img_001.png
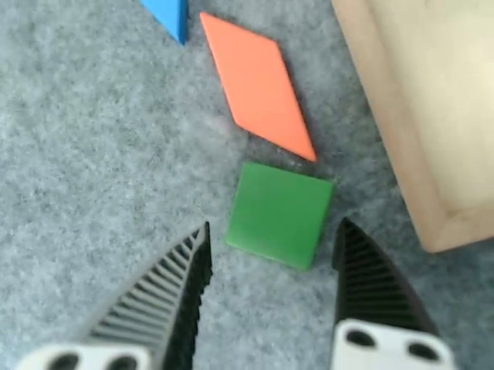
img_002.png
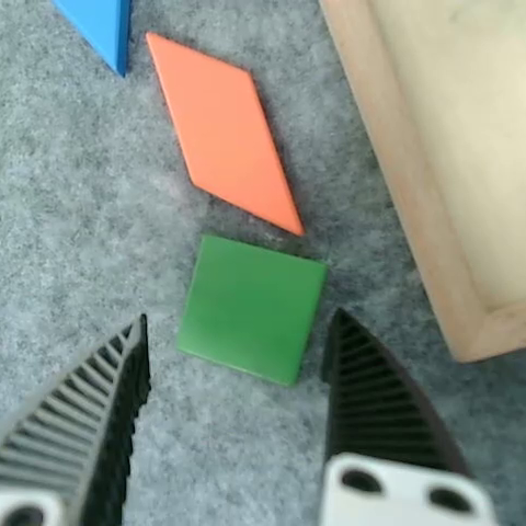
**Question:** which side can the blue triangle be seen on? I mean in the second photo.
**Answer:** left

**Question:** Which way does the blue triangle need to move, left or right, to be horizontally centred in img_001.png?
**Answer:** right

